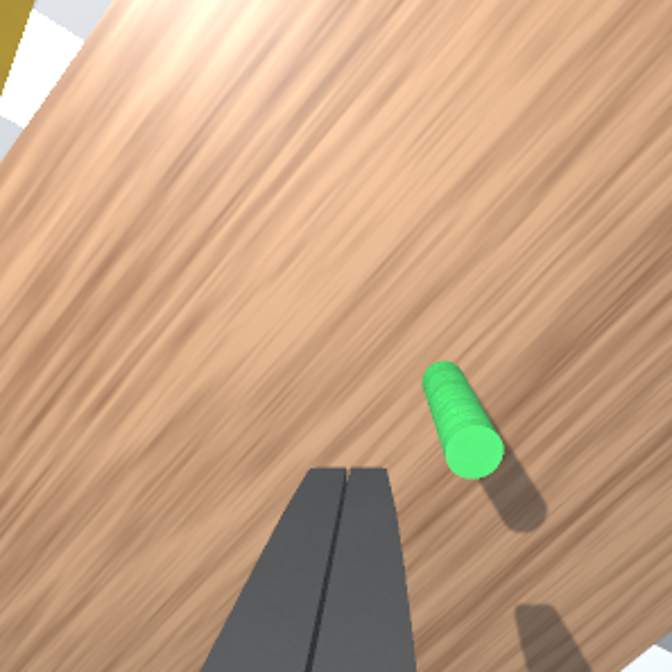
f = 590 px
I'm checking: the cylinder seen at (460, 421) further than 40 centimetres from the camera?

no

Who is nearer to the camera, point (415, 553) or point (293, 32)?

point (293, 32)

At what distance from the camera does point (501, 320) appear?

26.1 centimetres

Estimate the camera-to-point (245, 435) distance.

27.8 centimetres

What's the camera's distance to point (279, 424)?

27.6 centimetres

